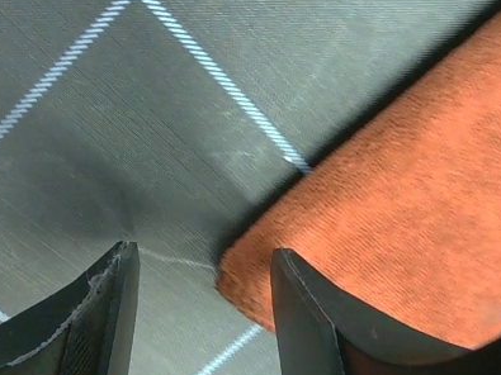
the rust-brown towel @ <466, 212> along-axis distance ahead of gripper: 0.02 m.
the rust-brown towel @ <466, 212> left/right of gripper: Right.
